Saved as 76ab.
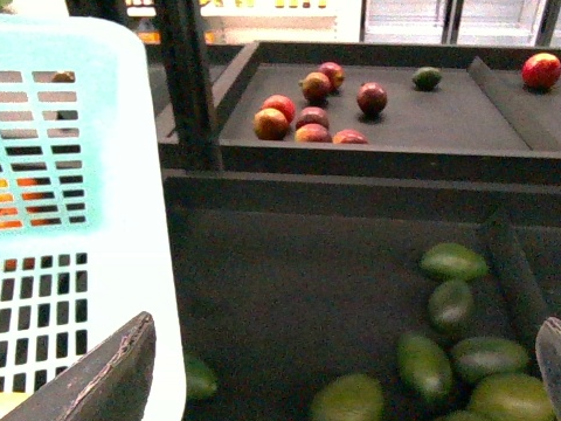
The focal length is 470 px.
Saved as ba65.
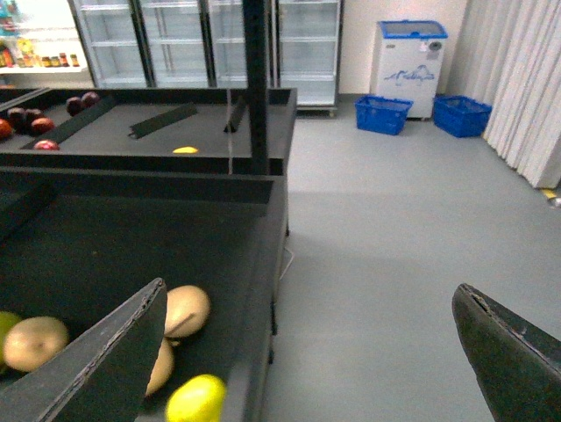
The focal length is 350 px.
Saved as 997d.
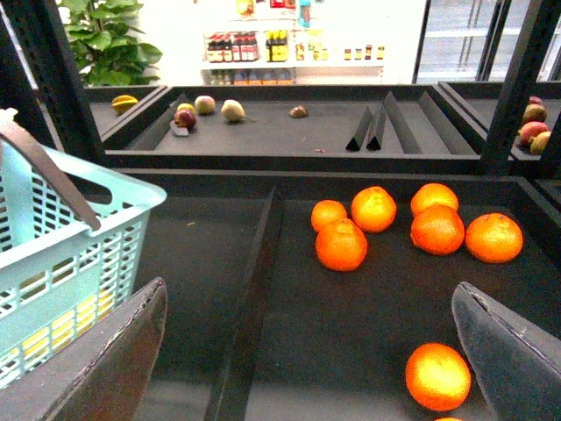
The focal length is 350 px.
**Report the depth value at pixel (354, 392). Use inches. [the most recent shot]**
18.9 in.

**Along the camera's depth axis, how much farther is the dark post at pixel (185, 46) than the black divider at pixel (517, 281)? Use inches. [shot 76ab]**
5.4 in.

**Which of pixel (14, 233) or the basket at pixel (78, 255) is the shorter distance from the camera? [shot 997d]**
The basket at pixel (78, 255).

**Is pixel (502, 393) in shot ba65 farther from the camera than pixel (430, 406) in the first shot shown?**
No.

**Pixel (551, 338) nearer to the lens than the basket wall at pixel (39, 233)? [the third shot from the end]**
Yes.

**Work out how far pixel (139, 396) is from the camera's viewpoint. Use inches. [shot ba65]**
3.3 in.

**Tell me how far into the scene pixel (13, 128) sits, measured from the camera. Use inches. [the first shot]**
13.4 in.

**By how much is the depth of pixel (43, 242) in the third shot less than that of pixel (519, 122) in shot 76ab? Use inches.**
29.7 in.

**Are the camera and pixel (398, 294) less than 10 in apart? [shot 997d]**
No.

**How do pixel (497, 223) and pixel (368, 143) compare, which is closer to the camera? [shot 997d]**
Pixel (497, 223).

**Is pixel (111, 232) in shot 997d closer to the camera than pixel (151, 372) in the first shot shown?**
No.

